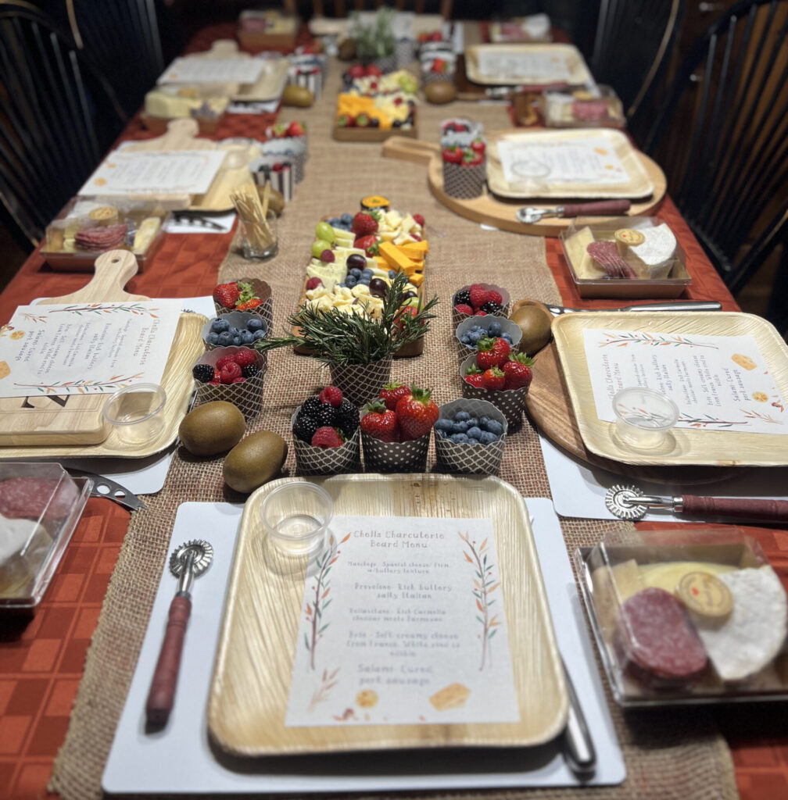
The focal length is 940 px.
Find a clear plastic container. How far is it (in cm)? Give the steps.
Pixel: (646, 273)
Endpoints: (560, 241), (690, 282)
Apparent size = √((690 - 560)² + (282 - 241)²) = 136 px
Real size ≈ 15.6 cm
Distance from the camera = focal length × real size / apparent size = 940 × 15.6 / 136 = 107.8 cm
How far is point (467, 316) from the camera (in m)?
0.977
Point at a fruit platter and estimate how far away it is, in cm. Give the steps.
Pixel: (366, 262)
Endpoints: (295, 348), (420, 215)
Apparent size = √((420 - 295)² + (348 - 215)²) = 183 px
Real size ≈ 21.2 cm
Distance from the camera = focal length × real size / apparent size = 940 × 21.2 / 183 = 108.9 cm
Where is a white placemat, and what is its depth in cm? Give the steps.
Pixel: (330, 770)
Endpoints: (126, 702), (602, 698)
Apparent size = √((602 - 126)² + (702 - 698)²) = 476 px
Real size ≈ 34.2 cm
Distance from the camera = focal length × real size / apparent size = 940 × 34.2 / 476 = 67.5 cm
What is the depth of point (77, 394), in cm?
89.3
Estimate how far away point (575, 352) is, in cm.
95.9
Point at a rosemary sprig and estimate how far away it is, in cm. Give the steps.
Pixel: (358, 329)
Endpoints: (257, 348), (433, 314)
Apparent size = √((433 - 257)² + (348 - 314)²) = 179 px
Real size ≈ 17.2 cm
Distance from the camera = focal length × real size / apparent size = 940 × 17.2 / 179 = 90.3 cm
